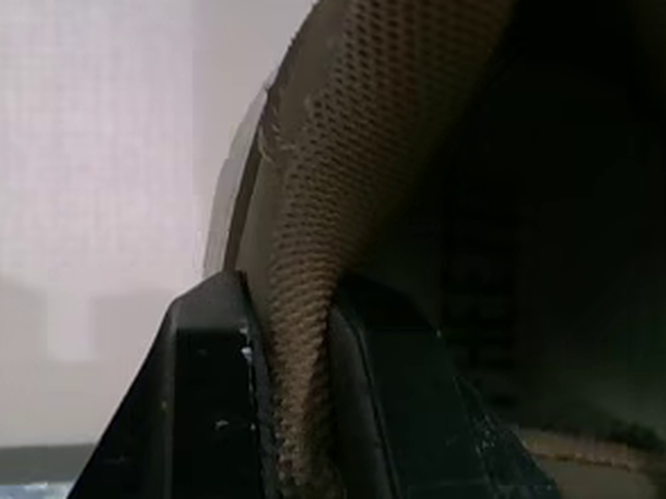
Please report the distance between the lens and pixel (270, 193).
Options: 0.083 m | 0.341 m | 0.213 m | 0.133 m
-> 0.083 m
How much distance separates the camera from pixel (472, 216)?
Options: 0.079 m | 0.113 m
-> 0.113 m
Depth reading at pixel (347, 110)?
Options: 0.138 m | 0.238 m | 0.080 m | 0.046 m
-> 0.080 m
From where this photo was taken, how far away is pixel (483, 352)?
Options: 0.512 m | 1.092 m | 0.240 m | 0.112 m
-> 0.112 m
